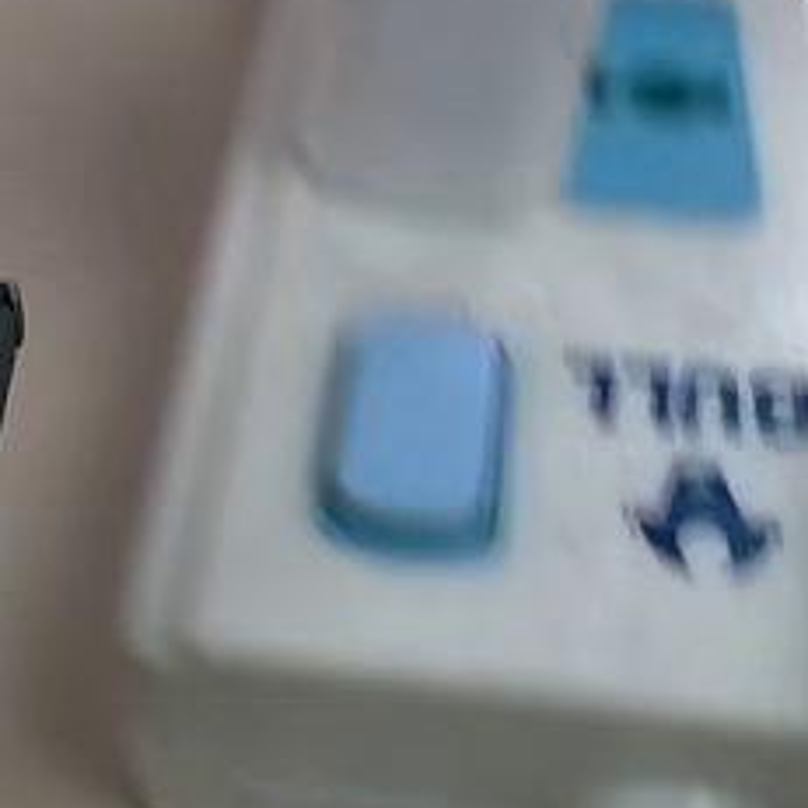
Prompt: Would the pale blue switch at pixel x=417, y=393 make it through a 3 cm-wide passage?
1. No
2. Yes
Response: 2

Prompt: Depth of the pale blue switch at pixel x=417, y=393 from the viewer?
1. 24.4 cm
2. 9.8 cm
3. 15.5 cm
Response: 2

